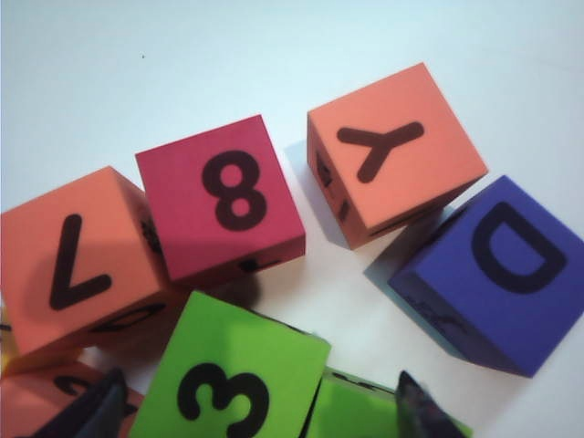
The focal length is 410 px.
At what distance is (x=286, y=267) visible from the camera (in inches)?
7.58

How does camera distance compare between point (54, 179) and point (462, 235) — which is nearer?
point (462, 235)

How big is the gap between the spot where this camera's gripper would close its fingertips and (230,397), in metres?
0.045

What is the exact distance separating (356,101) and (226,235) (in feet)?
0.230

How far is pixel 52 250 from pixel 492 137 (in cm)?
19.8

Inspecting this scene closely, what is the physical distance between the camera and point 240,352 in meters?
0.136

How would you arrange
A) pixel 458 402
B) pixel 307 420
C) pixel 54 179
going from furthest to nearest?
pixel 54 179 → pixel 458 402 → pixel 307 420

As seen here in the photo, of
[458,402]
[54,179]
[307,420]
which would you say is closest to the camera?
[307,420]

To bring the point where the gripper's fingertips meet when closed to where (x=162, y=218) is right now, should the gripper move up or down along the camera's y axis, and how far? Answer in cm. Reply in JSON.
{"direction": "up", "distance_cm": 3.8}

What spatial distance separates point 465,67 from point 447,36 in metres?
0.020

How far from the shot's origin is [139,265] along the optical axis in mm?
143

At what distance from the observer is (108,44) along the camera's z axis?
0.220 metres

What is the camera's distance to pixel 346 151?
0.500 feet

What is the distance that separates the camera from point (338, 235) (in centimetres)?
19.7

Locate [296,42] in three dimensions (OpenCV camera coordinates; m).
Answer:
(-0.002, -0.094, 0.220)

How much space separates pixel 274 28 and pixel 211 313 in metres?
0.158

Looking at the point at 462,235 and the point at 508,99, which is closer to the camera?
the point at 462,235

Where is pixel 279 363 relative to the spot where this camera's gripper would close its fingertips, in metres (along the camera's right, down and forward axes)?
(0.003, 0.009, 0.041)

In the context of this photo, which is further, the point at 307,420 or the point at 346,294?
the point at 346,294

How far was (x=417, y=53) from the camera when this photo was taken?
21.8 centimetres

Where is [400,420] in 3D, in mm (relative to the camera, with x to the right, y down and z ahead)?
(24, 47, 98)

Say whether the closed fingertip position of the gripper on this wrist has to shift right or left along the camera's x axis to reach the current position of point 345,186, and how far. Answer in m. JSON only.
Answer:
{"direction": "right", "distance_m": 0.026}

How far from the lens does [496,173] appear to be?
20.2cm

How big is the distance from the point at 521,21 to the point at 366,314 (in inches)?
6.96

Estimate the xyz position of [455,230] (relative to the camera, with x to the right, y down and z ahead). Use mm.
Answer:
(55, 4, 146)

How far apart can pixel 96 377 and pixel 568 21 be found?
0.291 meters

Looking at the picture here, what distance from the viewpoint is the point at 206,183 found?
0.493ft
